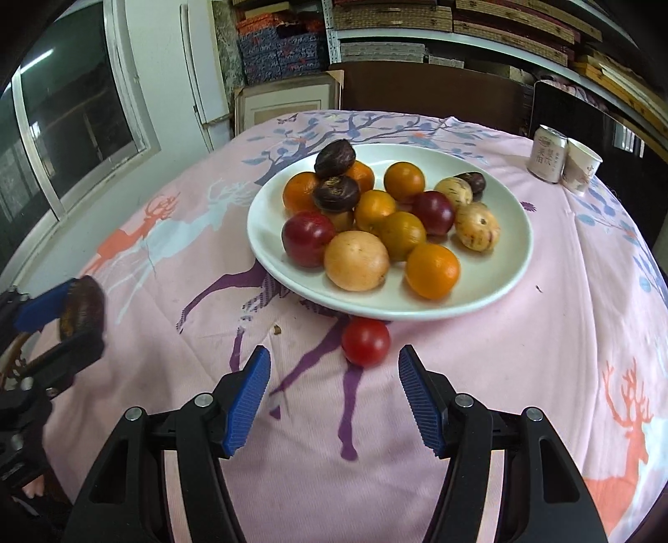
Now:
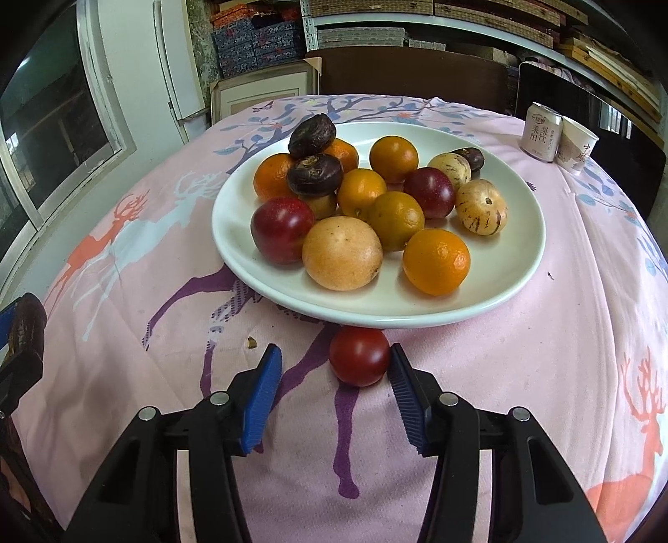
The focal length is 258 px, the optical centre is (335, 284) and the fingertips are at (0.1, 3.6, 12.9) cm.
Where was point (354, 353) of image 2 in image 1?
[361, 339]
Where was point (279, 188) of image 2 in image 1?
[305, 202]
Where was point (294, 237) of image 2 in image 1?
[318, 245]
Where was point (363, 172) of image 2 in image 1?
[377, 194]
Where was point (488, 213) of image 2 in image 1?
[481, 232]
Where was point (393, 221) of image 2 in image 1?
[399, 236]
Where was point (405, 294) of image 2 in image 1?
[405, 295]
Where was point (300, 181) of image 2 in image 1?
[324, 199]
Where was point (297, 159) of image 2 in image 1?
[322, 179]
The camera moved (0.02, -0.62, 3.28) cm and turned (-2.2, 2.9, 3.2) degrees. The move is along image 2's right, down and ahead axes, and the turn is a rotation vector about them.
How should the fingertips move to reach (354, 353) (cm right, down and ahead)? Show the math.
In image 1: (361, 339)
Lens distortion: small
Without the rotation = (361, 339) rotated by (2.2, -2.9, -3.2) degrees = (350, 327)
Shift in y = 327 - 353 = -26 px
Pixels from centre = 327 - 284 = 43 px
Depth = (focal length * move down - pixels from centre * move ahead) / shift = (258 * (-0.62) - 43 * 3.28) / (-26) = (-159.96 - 141.04) / (-26) = -301 / (-26) = 11.6 cm
Right of the camera = (x - centre x) * depth / focal length = (354 - 335) * 11.6 / 258 = 0.9 cm
Down from the camera = (y - centre y) * depth / focal length = (353 - 284) * 11.6 / 258 = 3.1 cm
From the fingertips = (right, down, depth) - fingertips = (0.9, 3.1, 11.6) - (0.1, 3.6, 12.9) = (0.8, -0.5, -1.3) cm
Between the fingers? yes
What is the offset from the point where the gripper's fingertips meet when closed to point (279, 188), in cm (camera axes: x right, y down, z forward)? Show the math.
In image 1: (305, 202)
Lens distortion: small
Without the rotation = (305, 202) rotated by (2.2, -2.9, -3.2) degrees = (286, 192)
Shift in x = 286 - 279 = 7 px, too small to triangulate
Depth by eye: about 18.0 cm
Right of the camera: about -4.2 cm
Down from the camera: about -7.2 cm
From the fingertips = (right, down, depth) - fingertips = (-4.2, -7.2, 18.0) - (0.1, 3.6, 12.9) = (-4.3, -10.8, 5.1) cm
Between the fingers? no
